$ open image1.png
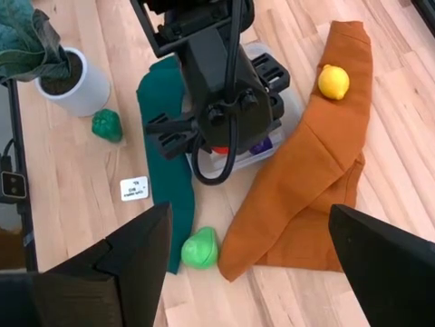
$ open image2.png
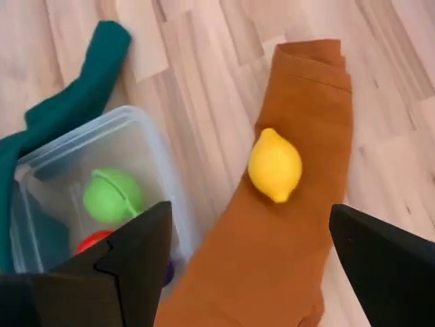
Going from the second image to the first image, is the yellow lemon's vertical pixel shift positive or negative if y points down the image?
Negative.
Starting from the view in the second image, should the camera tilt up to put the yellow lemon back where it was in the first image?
No.
